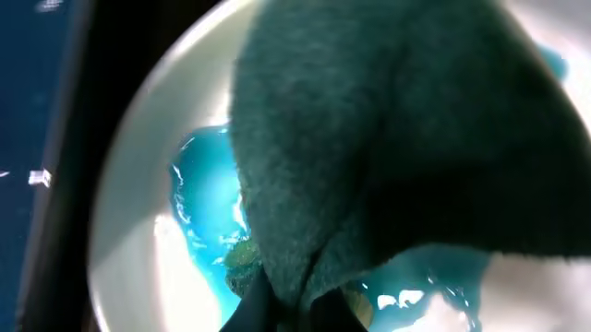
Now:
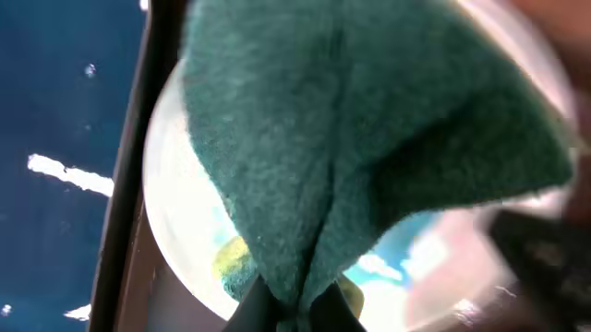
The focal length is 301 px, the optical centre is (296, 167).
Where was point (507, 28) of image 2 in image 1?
out of view
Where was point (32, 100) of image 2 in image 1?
out of view
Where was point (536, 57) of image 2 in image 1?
out of view
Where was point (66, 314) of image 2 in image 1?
out of view
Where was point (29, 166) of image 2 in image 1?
out of view
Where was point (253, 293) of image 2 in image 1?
on the gripper
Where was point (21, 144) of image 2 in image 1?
out of view
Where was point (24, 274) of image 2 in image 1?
out of view
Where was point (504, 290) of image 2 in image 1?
out of view
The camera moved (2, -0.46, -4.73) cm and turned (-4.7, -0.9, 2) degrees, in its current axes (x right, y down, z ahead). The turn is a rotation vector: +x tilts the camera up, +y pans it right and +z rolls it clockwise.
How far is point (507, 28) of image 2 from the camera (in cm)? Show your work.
Match in image 1: out of view, so can't triangulate
Estimated depth ≈ 12.5 cm
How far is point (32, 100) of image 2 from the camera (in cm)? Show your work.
Match in image 1: out of view, so can't triangulate
Estimated depth ≈ 13.7 cm
